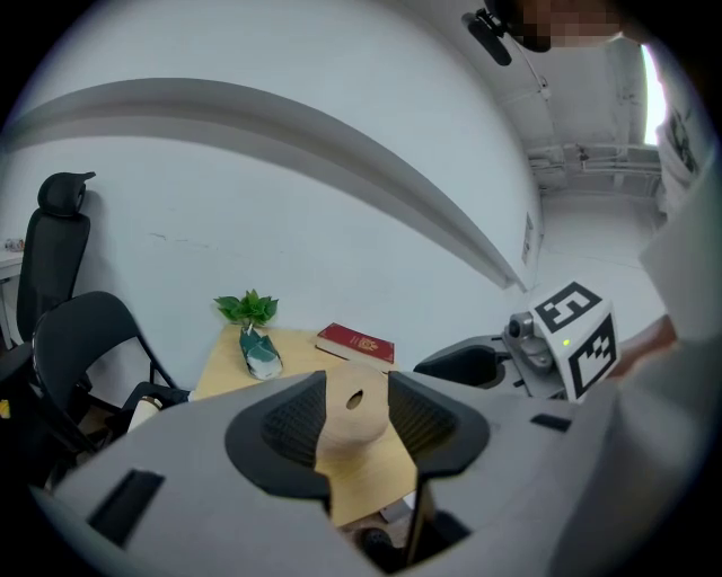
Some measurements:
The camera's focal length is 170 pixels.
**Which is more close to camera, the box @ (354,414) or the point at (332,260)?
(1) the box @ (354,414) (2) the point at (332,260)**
1

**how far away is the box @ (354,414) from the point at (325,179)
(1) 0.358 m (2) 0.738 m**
2

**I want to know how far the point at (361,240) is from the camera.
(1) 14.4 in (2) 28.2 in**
2

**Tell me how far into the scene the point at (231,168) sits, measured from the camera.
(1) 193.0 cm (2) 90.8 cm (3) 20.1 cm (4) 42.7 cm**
4

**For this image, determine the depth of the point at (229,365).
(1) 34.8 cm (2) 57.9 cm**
1

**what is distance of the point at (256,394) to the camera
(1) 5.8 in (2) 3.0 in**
2

